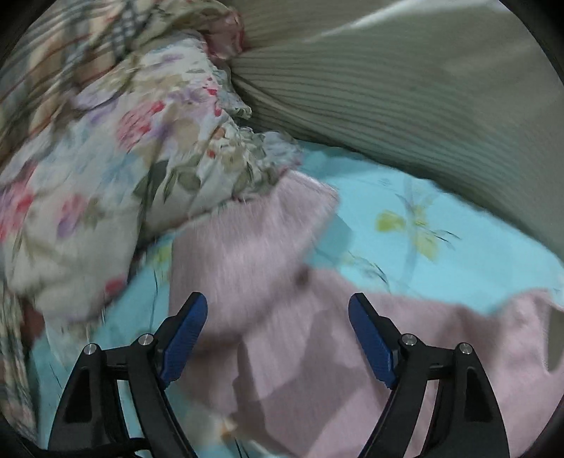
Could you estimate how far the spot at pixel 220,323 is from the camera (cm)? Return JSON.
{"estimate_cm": 12.6}
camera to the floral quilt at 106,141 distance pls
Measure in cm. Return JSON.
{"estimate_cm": 12.0}
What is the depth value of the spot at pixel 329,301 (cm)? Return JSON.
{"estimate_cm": 14.1}
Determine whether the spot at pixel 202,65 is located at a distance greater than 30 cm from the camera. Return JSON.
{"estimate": false}
